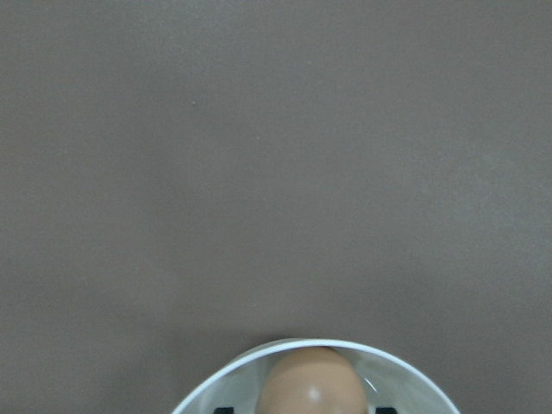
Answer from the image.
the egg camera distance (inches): 5.3
